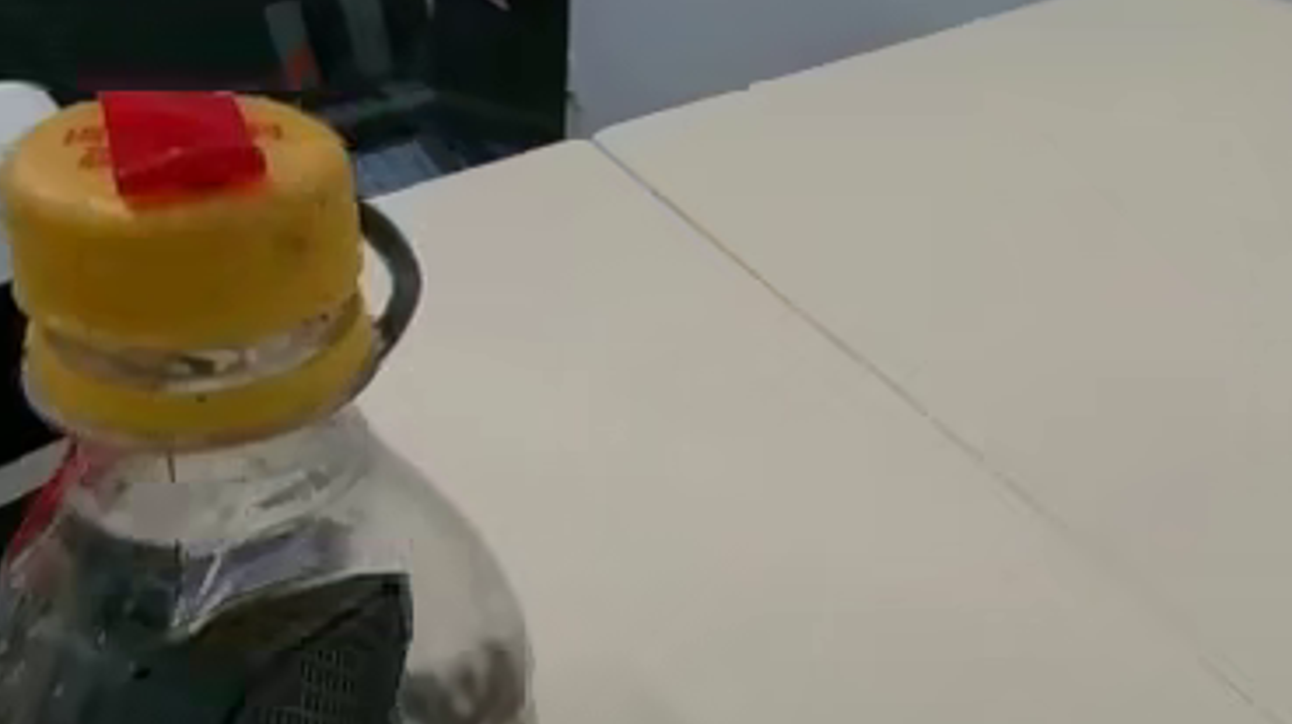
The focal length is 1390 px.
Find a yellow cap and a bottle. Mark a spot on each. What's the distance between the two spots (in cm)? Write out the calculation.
Yellow cap: pixel (138, 281), depth: about 10.5 cm
Bottle: pixel (183, 222), depth: about 10.4 cm
Gap across the image: about 0.6 cm
Depth gap = 10.5 - 10.4 = 0.1 cm
Total distance = sqrt(gap across the image^2 + depth gap^2) = sqrt(0.6^2 + 0.1^2) = 0.6 cm
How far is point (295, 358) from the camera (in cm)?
11.4
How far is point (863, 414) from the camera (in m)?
0.475
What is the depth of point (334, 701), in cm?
8.9
